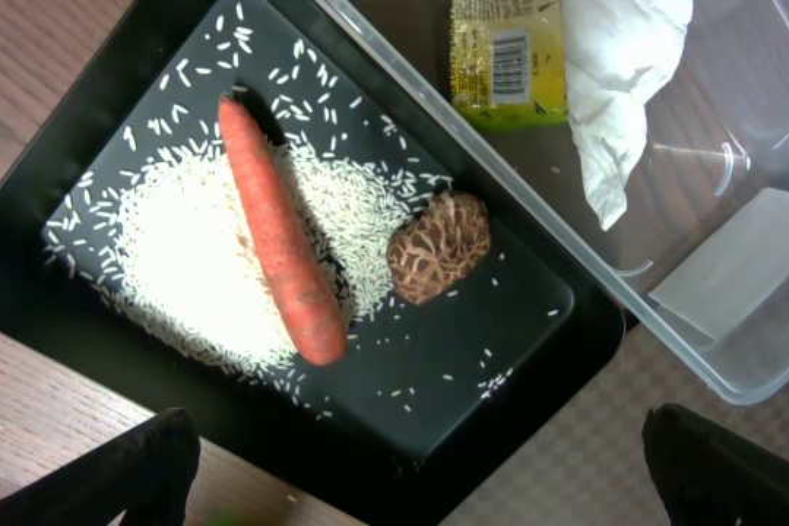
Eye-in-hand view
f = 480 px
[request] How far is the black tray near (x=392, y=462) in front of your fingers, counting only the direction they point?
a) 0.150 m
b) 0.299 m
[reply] a
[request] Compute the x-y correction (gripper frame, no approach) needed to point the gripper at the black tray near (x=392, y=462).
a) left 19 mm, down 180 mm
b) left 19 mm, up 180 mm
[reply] a
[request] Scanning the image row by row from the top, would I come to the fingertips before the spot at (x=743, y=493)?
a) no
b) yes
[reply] b
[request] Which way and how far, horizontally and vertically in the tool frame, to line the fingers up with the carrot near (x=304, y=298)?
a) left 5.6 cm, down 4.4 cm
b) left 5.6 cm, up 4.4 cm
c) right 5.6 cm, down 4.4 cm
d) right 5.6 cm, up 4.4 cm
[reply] a
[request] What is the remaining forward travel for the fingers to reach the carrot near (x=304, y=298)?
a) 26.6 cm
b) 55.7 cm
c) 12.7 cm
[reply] c
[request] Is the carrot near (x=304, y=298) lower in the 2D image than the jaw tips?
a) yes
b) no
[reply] b
